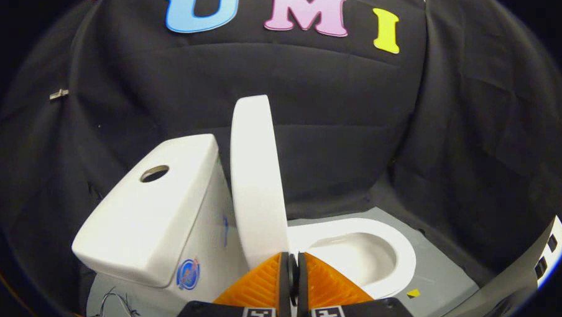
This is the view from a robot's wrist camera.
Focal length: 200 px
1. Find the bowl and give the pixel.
(380, 253)
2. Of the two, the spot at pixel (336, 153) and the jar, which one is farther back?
no jar in this image
